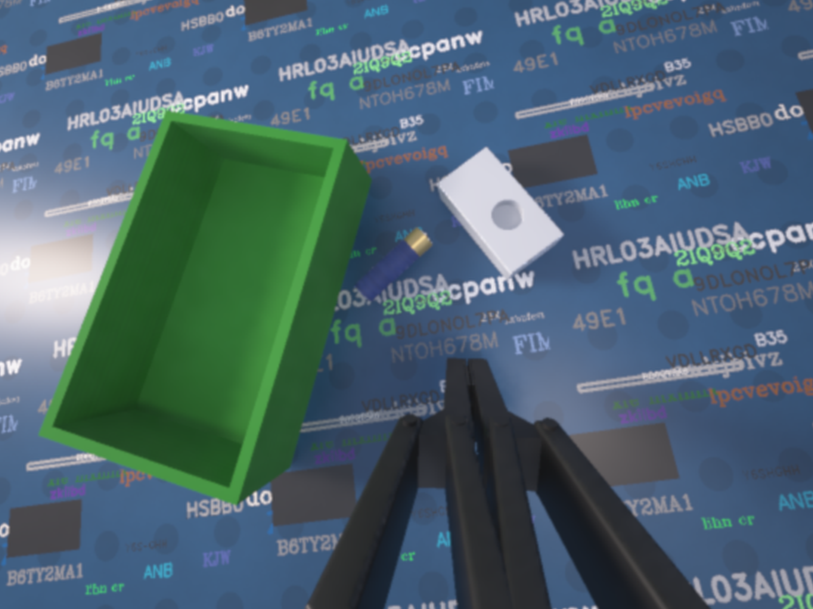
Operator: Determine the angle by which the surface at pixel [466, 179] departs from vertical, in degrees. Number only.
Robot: 90
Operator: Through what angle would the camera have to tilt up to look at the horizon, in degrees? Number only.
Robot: 77
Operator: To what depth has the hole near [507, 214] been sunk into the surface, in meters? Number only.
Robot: 0.008
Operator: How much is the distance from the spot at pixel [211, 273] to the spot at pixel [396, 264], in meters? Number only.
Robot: 0.123
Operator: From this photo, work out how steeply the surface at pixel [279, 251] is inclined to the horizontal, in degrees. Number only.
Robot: 0
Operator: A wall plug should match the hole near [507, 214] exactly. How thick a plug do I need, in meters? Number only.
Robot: 0.018
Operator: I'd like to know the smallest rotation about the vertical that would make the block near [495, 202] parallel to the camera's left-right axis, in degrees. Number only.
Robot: 54
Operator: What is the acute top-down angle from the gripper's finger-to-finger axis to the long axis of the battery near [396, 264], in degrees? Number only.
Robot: 44
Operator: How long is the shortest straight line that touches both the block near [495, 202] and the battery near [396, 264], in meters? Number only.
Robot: 0.021
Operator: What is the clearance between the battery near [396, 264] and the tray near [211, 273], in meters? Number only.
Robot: 0.011
